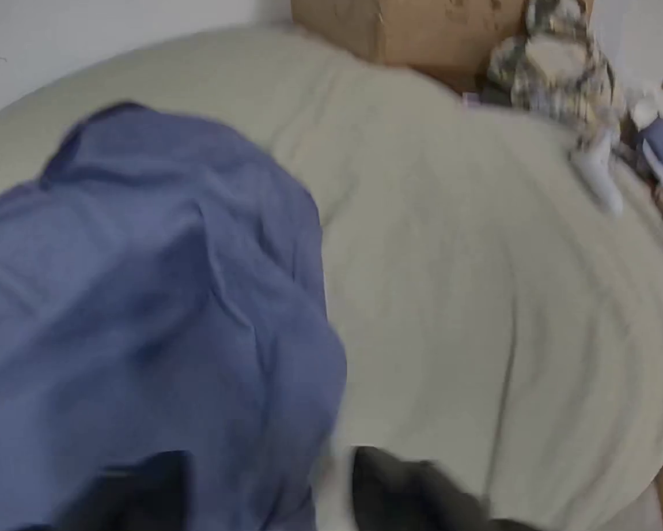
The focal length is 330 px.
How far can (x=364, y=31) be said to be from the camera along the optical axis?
48.0 centimetres

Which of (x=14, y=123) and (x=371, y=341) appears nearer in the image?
(x=371, y=341)

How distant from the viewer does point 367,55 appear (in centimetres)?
49.3

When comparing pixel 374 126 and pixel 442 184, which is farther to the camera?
pixel 374 126

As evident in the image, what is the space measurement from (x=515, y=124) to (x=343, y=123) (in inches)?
9.80

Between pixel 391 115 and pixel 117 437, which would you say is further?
pixel 391 115

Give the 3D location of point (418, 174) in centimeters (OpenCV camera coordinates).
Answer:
(7.4, -7.7, 26.8)

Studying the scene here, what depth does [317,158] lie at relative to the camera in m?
0.267

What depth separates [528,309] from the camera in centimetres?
19.5

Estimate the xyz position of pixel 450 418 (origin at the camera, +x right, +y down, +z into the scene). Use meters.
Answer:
(0.063, 0.074, 0.149)

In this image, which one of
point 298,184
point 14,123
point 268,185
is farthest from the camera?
point 14,123

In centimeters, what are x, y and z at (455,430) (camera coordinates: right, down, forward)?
(6.6, 8.0, 14.5)

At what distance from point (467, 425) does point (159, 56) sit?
768mm

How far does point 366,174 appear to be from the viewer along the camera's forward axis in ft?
0.852

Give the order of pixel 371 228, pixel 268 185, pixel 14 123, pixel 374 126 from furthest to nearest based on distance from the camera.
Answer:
pixel 14 123 → pixel 374 126 → pixel 268 185 → pixel 371 228

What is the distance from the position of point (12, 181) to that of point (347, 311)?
0.402m

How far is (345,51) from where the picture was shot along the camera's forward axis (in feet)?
1.710

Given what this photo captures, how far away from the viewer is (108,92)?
404 millimetres

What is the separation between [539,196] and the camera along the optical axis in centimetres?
27.8

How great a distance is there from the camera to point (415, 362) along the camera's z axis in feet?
0.545

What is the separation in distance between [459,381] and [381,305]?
61mm

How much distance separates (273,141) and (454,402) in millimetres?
248

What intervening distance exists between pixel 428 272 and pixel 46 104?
0.719 meters
